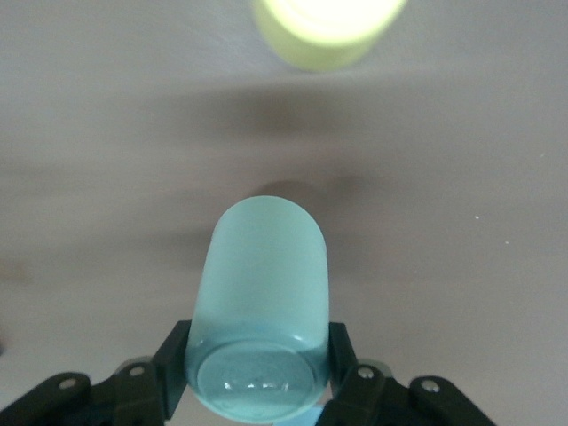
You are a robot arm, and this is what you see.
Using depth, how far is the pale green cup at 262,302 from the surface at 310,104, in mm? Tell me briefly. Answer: Straight line: 127 mm.
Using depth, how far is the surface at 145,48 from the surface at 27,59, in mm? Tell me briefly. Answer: Straight line: 71 mm.
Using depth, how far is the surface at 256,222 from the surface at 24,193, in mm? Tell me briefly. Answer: Straight line: 175 mm.
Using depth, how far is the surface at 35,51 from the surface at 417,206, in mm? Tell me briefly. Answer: Straight line: 253 mm.
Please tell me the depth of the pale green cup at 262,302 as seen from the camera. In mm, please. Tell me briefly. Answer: The camera is 131 mm from the pale green cup at 262,302.
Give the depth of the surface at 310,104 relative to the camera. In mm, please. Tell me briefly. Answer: The surface at 310,104 sits about 207 mm away.
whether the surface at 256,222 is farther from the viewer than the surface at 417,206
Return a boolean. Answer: False
